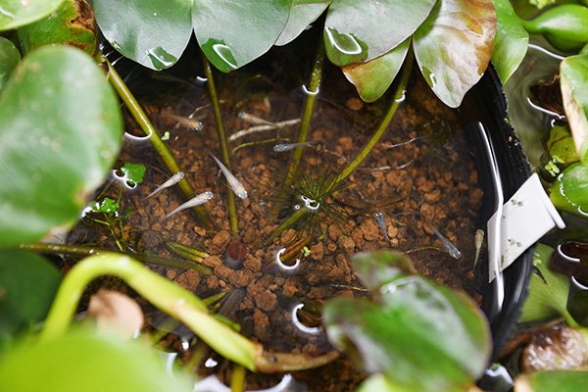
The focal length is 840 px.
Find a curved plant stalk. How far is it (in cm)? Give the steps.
Pixel: (173, 309)
Opposite edges: (65, 276), (320, 365)
Size in the image = sqrt((320 - 65)^2 + (365 - 276)^2) = 270 px
Physical size: about 12.7 cm
Distance from the camera = focal length * physical size / size in the image = 840 * 12.7 / 270 = 39.5 cm
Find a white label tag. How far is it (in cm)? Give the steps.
Pixel: (521, 222)
Opposite edges: (489, 280), (544, 190)
Size in the image = sqrt((544 - 489)^2 + (280 - 190)^2) = 105 px
Physical size: about 5.8 cm
Distance from the camera = focal length * physical size / size in the image = 840 * 5.8 / 105 = 46.4 cm
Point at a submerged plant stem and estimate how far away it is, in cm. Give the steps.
Pixel: (99, 250)
Opposite edges: (21, 244), (211, 271)
Size in the image = sqrt((211 - 21)^2 + (271 - 244)^2) = 192 px
Physical size: about 10.8 cm
Distance from the camera = focal length * physical size / size in the image = 840 * 10.8 / 192 = 47.2 cm
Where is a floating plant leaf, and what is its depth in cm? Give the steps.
Pixel: (545, 290)
Opposite edges: (544, 319), (547, 246)
Size in the image = sqrt((547 - 544)^2 + (319 - 246)^2) = 73 px
Physical size: about 4.4 cm
Distance from the camera = focal length * physical size / size in the image = 840 * 4.4 / 73 = 50.6 cm
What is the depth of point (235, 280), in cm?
49.5
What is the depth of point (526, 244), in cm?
45.8
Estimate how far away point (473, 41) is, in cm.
50.9
